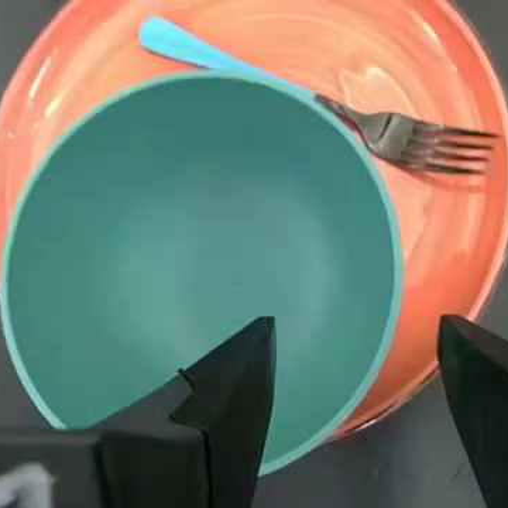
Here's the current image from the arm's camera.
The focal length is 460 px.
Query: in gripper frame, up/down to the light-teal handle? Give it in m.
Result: 0.078 meters up
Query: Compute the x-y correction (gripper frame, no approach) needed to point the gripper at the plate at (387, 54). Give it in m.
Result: 0.026 meters right, 0.070 meters up
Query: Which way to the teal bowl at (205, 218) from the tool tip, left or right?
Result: left
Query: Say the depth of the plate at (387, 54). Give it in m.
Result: 0.226 meters
